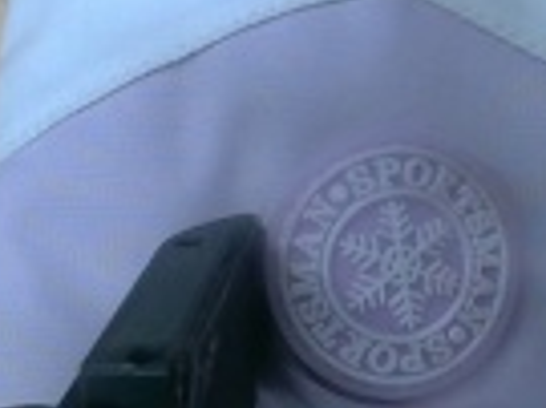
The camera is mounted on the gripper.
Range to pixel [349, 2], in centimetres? 10.7
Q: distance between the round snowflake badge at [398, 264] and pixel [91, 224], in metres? 0.036
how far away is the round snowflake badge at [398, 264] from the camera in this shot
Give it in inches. 3.8
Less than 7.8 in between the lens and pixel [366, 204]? yes
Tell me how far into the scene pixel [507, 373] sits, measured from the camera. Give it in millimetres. 96
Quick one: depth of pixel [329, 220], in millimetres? 100
